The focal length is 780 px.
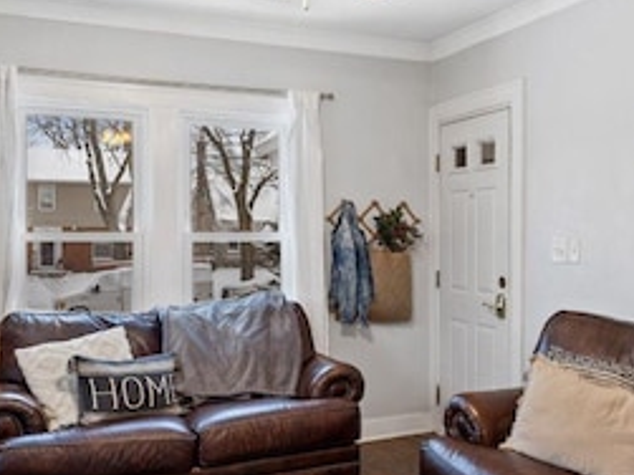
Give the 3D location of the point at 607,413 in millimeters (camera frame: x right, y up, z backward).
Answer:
(1043, -630, -2658)

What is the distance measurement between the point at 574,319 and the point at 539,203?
0.87 metres

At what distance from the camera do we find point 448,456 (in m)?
2.89

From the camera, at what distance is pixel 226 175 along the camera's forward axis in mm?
4855

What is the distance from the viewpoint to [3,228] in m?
4.20

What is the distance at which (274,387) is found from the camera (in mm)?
4152

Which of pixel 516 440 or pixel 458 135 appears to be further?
pixel 458 135

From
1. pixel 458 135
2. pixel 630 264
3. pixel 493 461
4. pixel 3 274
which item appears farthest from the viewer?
pixel 458 135

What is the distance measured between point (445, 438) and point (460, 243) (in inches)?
78.1

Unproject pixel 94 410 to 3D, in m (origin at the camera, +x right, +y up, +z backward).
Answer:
(-1.00, -0.80, -3.61)

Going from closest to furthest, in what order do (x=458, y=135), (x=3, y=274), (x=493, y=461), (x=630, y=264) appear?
1. (x=493, y=461)
2. (x=630, y=264)
3. (x=3, y=274)
4. (x=458, y=135)

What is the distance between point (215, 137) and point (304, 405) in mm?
1880

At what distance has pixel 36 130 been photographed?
4453 millimetres

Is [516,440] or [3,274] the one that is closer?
[516,440]

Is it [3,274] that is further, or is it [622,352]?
[3,274]

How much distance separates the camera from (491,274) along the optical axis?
180 inches

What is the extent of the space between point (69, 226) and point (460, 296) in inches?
93.0

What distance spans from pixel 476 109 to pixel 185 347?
2202 millimetres

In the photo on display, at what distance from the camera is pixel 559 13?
3977 mm

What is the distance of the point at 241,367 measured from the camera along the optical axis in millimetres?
4152

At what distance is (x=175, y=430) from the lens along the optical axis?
3.44 m

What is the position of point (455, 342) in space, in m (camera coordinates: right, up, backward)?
(0.91, -0.68, -4.93)

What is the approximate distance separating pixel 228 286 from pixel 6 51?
1746 mm
